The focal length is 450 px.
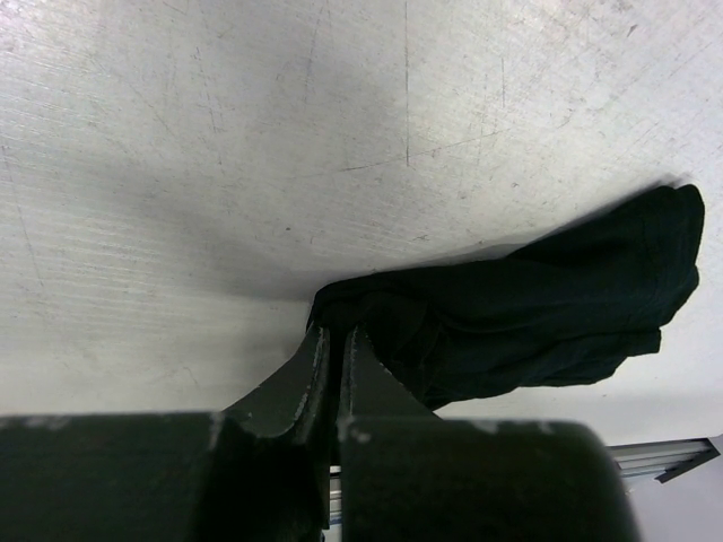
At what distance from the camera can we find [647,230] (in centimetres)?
16.9

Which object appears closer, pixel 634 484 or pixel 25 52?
pixel 25 52

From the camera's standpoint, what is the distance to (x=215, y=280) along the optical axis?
0.456 feet

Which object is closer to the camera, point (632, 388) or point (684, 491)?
point (632, 388)

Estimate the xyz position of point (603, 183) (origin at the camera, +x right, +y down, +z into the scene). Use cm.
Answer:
(8.6, -3.2, 15.4)

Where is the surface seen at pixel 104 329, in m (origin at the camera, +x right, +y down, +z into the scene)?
(-0.082, 0.017, 0.141)

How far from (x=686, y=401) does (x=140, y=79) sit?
483 millimetres

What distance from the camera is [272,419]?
7.0 cm

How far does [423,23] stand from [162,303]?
109 millimetres

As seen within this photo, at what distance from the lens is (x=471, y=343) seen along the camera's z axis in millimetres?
189

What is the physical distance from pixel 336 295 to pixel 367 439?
4.82 inches

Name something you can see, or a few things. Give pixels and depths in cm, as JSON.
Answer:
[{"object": "black underwear", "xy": [542, 305], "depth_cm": 18.1}]

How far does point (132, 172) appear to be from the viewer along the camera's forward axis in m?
0.106

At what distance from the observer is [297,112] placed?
10.7 centimetres

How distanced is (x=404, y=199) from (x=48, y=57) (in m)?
0.092

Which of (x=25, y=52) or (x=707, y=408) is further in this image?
(x=707, y=408)

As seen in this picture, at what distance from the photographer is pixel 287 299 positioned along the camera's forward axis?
154mm

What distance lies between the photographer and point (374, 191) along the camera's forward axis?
13.0cm
